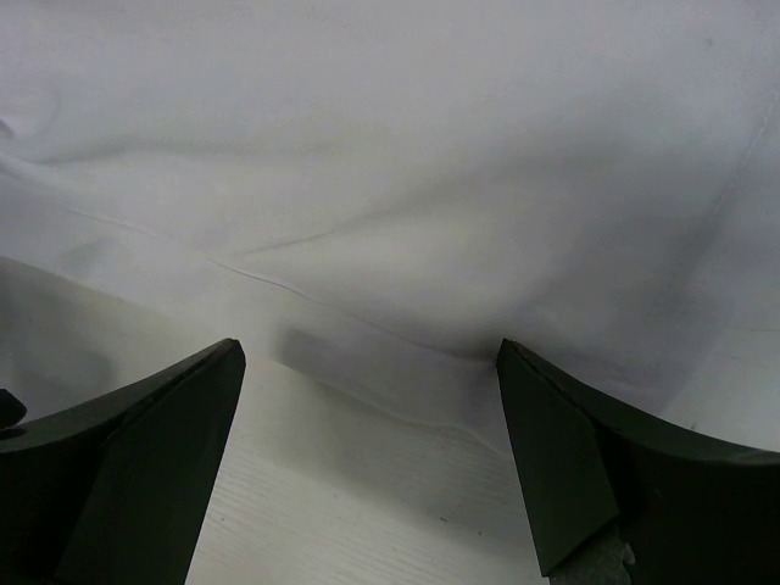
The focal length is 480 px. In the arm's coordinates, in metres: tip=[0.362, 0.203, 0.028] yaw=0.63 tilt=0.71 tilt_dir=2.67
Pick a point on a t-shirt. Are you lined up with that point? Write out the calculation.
T-shirt: pixel (390, 159)
Spot straight below the gripper: (387, 338)
Offset right in the image ≈ 0.002 m
Offset up in the image ≈ 0.058 m
Image right, in the arm's axes = (cos(yaw), sin(yaw)) = (cos(0.63), sin(0.63)) = (0.808, 0.589)
Image up, in the arm's axes = (-sin(yaw), cos(yaw)) = (-0.589, 0.808)
Move = offset right * image right + offset up * image up = 0.002 * (0.808, 0.589) + 0.058 * (-0.589, 0.808) = (-0.033, 0.048) m
New position = tip + move = (0.362, 0.203) + (-0.033, 0.048) = (0.329, 0.251) m
Distance to move = sqrt((-0.033)^2 + 0.048^2) = 0.058 m
Lined up (within 0.02 m)? 0.058 >= 0.02, so no
